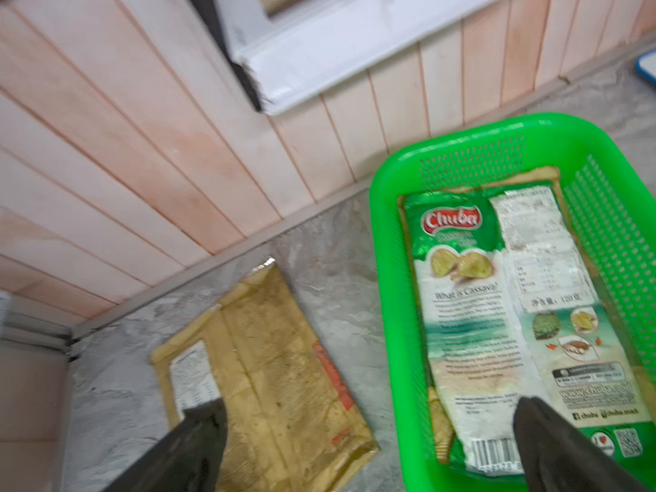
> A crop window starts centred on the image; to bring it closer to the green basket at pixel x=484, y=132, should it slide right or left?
right
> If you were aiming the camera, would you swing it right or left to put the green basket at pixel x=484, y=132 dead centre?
right
